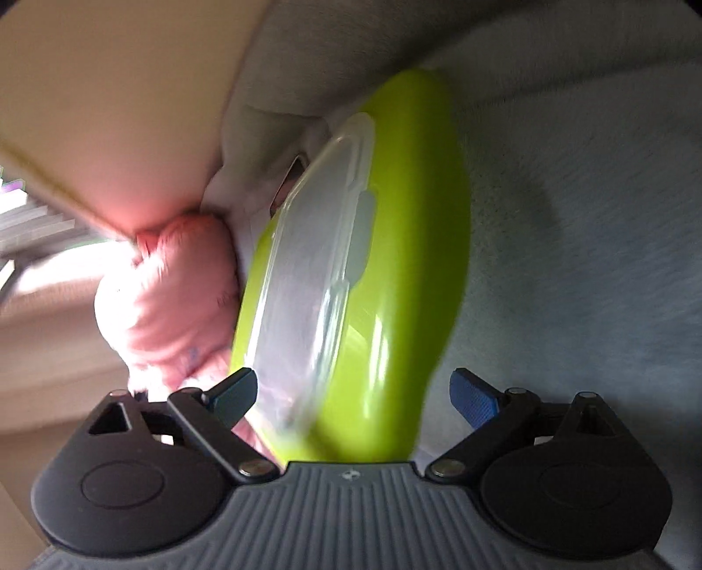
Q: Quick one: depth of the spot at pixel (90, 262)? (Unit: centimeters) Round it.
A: Roughly 92 cm from the viewpoint.
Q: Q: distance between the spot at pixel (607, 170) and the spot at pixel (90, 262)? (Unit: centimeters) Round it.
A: About 137 cm, straight-line.
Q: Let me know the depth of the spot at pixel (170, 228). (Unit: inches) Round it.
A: 25 in, roughly.
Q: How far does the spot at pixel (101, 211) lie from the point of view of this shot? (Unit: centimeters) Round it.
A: Maybe 47 cm.
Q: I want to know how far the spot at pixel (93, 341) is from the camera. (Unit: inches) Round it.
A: Depth: 45 in.
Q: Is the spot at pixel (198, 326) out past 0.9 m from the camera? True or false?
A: false
